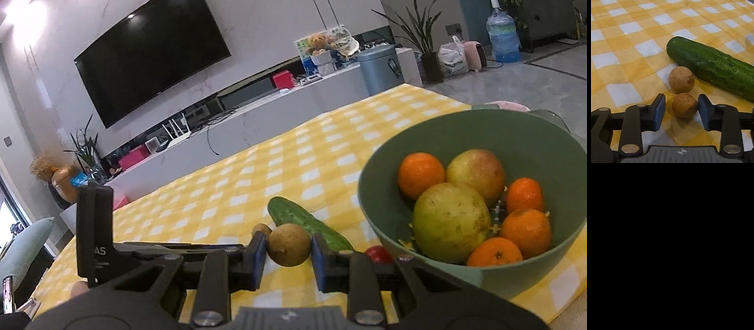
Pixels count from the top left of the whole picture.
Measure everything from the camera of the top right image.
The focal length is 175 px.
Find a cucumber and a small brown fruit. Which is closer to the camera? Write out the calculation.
Cucumber: at (728, 71), depth ≈ 18.2 cm
Small brown fruit: at (684, 105), depth ≈ 15.5 cm
Comparison: 15.5 < 18.2
Answer: small brown fruit
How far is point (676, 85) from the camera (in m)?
0.176
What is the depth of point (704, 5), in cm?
37.7
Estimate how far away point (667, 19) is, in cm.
29.7
